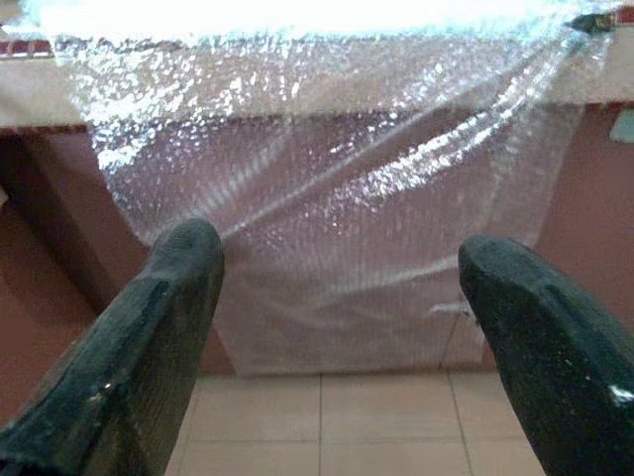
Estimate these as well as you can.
Tell me which of pixel [582, 364] and pixel [502, 140] is more distant from the lens. -> Pixel [502, 140] is further.
Tell me which of pixel [581, 319] and pixel [48, 108] is more distant from the lens. -> Pixel [48, 108] is further.
Tell me which of pixel [209, 111] and pixel [308, 180] is more distant from the lens. -> Pixel [308, 180] is further.
For this image, is pixel [249, 161] less than 200 mm away from the camera? -> No.
Give the 3D distance separating pixel [502, 140] and pixel [308, 180]. Answer in mm. -> Roughly 193 mm in a straight line.
I'd like to know the distance between pixel [581, 319] and pixel [249, 161]. Answer in mm. -> The distance is about 366 mm.
